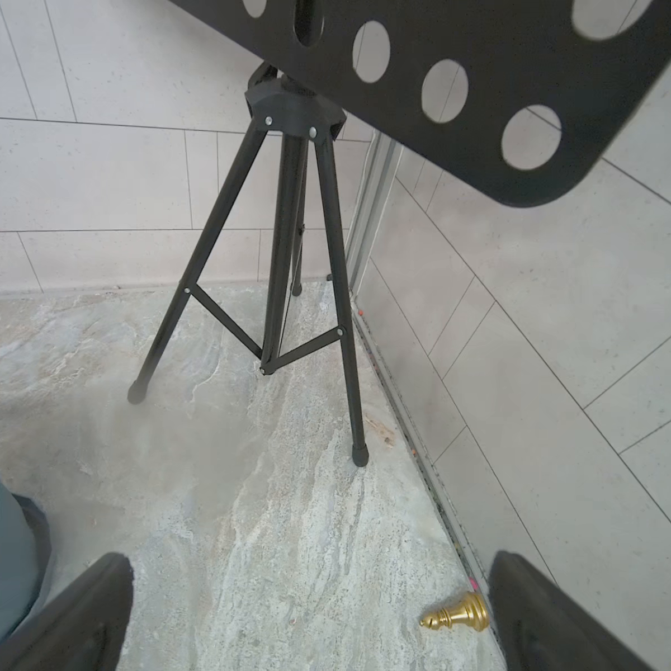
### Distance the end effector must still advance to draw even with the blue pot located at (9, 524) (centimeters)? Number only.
11.2

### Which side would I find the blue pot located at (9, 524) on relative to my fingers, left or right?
left

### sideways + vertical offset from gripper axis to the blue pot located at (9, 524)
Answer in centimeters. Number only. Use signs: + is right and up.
-20.0, -11.6

